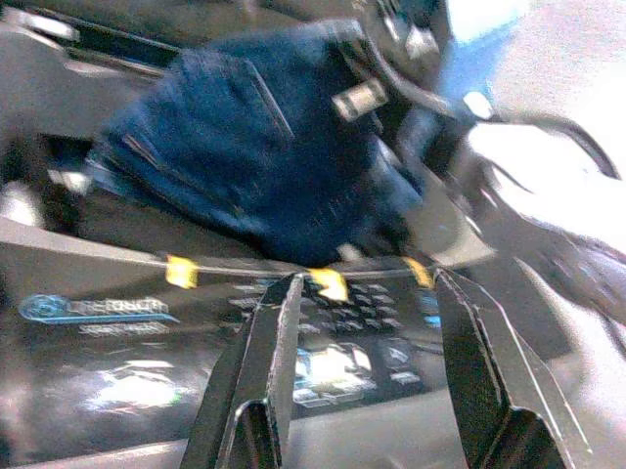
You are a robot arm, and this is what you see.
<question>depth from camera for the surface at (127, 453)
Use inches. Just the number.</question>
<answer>5.7</answer>
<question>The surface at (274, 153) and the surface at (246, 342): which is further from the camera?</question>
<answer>surface at (274, 153)</answer>
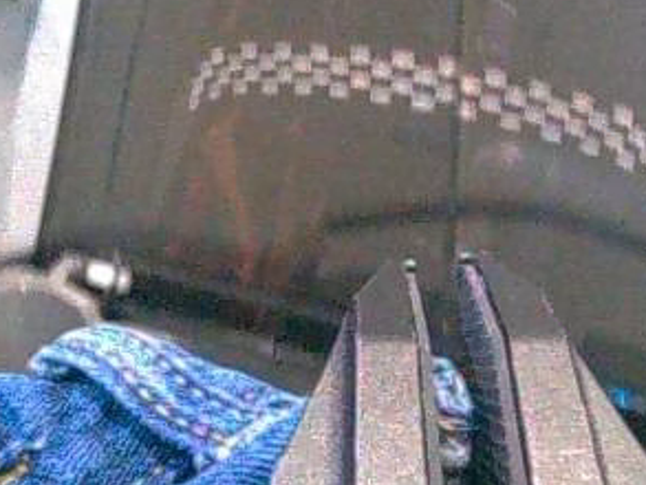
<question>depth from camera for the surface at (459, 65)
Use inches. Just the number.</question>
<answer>17.2</answer>
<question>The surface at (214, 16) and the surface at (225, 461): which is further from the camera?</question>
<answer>surface at (214, 16)</answer>
